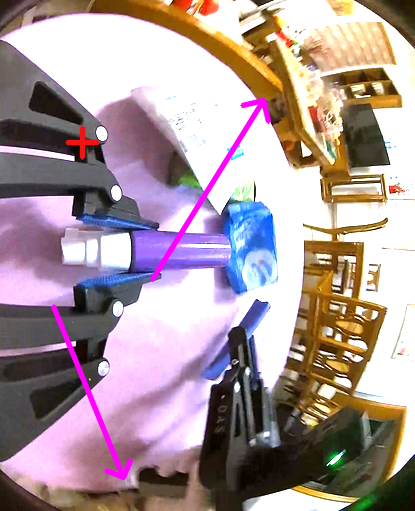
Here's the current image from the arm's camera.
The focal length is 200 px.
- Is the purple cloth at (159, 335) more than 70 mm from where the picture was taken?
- yes
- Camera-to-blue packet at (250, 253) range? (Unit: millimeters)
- roughly 170 mm
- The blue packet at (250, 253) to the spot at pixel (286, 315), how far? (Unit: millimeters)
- roughly 160 mm
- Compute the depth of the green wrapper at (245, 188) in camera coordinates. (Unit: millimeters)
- roughly 162 mm
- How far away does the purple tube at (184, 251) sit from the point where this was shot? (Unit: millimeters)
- roughly 114 mm
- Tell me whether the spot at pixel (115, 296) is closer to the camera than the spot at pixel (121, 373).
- yes
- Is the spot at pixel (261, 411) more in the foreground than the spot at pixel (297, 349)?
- yes
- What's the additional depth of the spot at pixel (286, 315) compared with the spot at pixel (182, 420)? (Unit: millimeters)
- roughly 110 mm
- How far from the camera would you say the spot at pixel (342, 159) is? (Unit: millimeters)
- roughly 2181 mm
